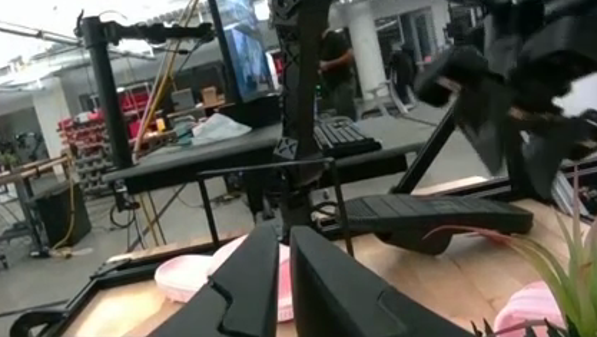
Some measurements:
**How far away does the spot at (141, 178) sit from the point where this was shot? (Unit: centimeters) Return JSON.**
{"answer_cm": 108.7}

**Not the pixel distance, the real one: how far is the spot at (33, 108) from the spot at (141, 178)? (Unit: centimeters) Return JSON.**
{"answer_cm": 383.8}

**What's the z-distance of the spot at (33, 108) from the camera? (Unit: centimeters) Return JSON.**
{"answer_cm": 418.9}

**Please tell me whether the spot at (229, 280) or the spot at (514, 38) is farther from the camera. Return JSON.**
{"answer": "spot at (514, 38)"}

**Determine whether the spot at (68, 59) or the spot at (256, 303) is closer to the camera. Return JSON.**
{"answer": "spot at (256, 303)"}

**In the actual world, the spot at (514, 38) is how far from the spot at (68, 59)? (Unit: centimeters) Return JSON.**
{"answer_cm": 459.5}

